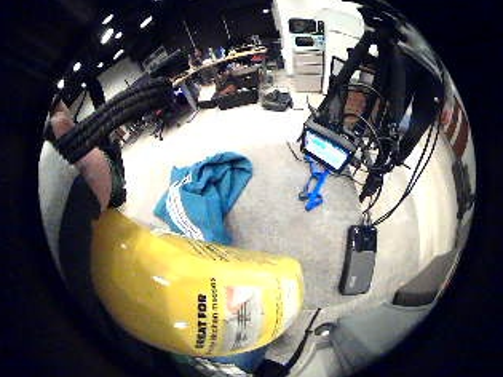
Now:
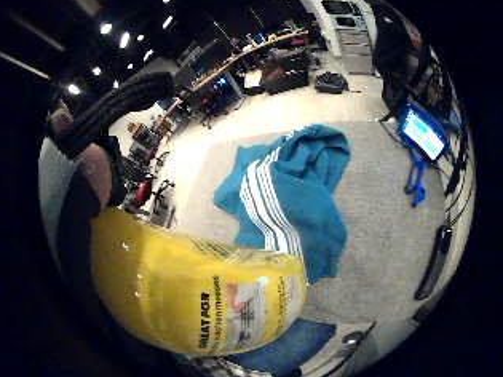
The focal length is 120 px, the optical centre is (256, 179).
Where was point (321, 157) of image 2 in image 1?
[226, 176]
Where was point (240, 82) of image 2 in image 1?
[195, 94]
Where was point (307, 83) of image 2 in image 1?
[256, 101]
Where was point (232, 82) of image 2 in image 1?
[187, 94]
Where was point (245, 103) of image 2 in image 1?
[197, 115]
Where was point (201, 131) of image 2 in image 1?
[152, 143]
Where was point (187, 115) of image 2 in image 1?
[141, 125]
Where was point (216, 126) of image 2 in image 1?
[167, 138]
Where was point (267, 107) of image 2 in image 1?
[216, 122]
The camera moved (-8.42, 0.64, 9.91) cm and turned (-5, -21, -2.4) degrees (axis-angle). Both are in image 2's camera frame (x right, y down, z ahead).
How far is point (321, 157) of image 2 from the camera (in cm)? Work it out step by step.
In image 1: (226, 176)
Lens distortion: too large to triangulate
Estimated depth ≈ 20.1 cm
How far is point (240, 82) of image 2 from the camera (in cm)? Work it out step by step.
In image 1: (195, 94)
Lens distortion: too large to triangulate
Estimated depth ≈ 172.0 cm
